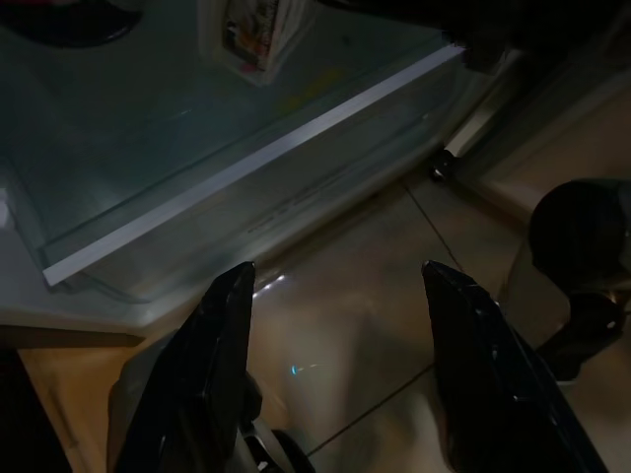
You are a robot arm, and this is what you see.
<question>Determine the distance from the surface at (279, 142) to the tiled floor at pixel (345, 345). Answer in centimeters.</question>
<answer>about 44.9 centimeters</answer>
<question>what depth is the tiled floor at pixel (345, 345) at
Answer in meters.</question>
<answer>about 0.690 meters</answer>
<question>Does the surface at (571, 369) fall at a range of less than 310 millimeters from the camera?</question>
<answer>no</answer>
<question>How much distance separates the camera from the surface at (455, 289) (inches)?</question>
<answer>about 3.5 inches</answer>
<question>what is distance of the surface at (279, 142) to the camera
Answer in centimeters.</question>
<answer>about 33.8 centimeters</answer>
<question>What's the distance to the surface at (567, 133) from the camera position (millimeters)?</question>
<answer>about 496 millimeters</answer>
